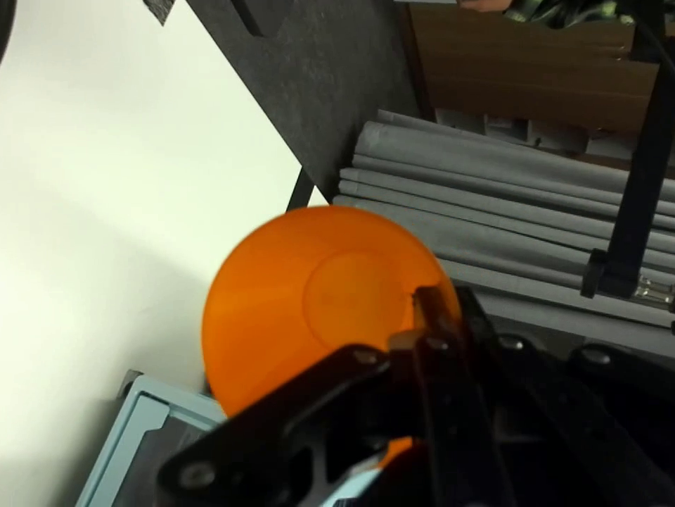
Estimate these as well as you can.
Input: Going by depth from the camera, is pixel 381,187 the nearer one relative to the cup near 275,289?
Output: nope
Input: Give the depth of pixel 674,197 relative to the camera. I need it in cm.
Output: 231.8 centimetres
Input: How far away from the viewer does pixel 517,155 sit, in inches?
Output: 94.9 inches
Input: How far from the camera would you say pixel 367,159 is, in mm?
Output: 2545 millimetres
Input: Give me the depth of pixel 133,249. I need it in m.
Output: 0.421 metres
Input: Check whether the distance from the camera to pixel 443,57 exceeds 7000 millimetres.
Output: nope
